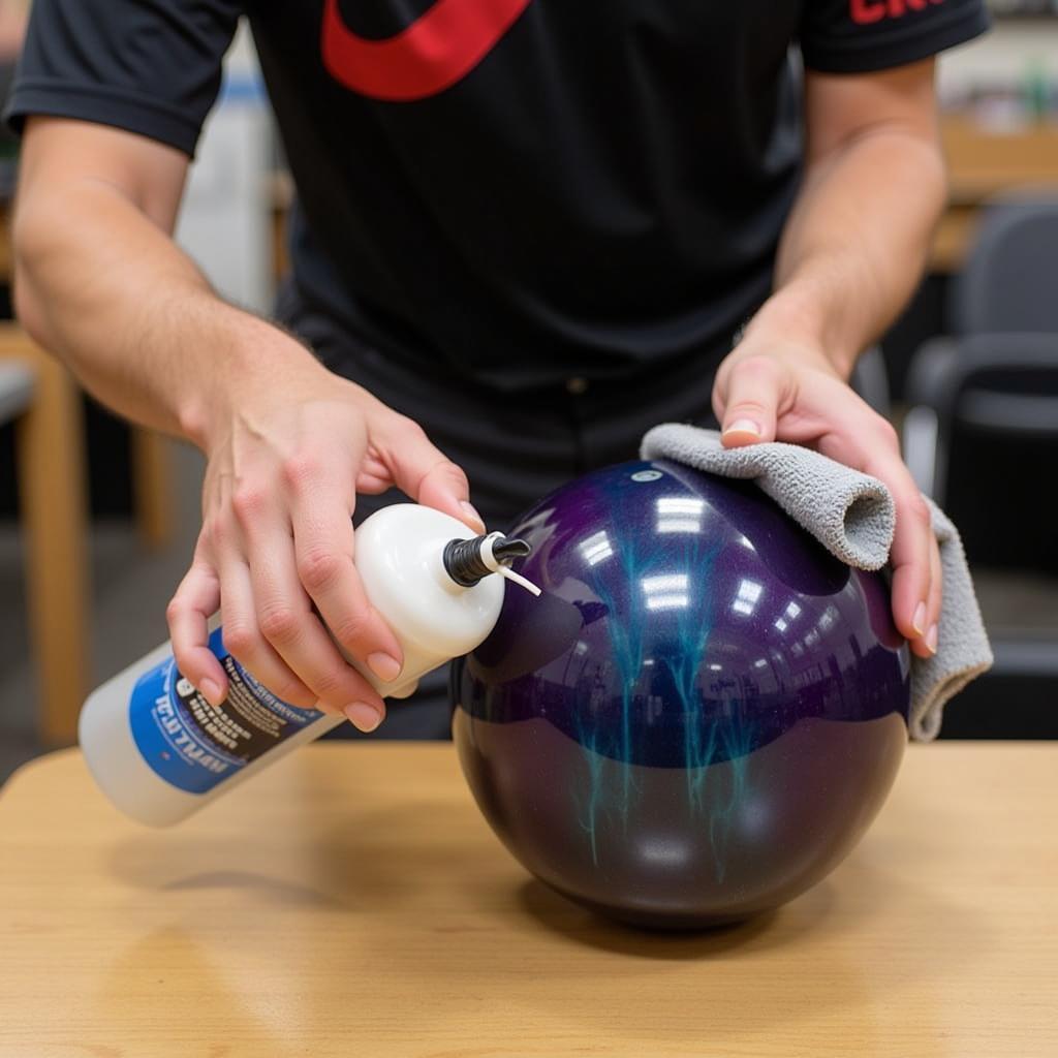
How far away from the viewer does the spray bottle at pixel [259, 725] sit? Report lengths in millimetres. Answer: 1109 mm
I want to know how far the bowling ball at pixel [680, 698] is from point [518, 773]. Report lengths in millimetres. Answer: 91 mm
The bottle nozzle — depth? Report lengths in millimetres. Answer: 1028 mm
Please compare point [47, 131] and point [518, 773] and say which is nearer to the camera. Answer: point [518, 773]
Distance of the gray towel at pixel [852, 540] from the lens? Report lengths in millimetres. Answer: 1094 mm
How far does the camera sit from the bowling ball at pixel [680, 698]? Report lengths in millimetres. Answer: 1052 mm
Checking: how far is point [347, 684] from my camera right now? Report lengths in millimetres. Answer: 1048 mm
If you measured straight from the spray bottle at pixel [259, 725] to the gray towel at pixel [852, 540] with a ruler, what would you get? Report lengths in millimetres. Answer: 294 mm
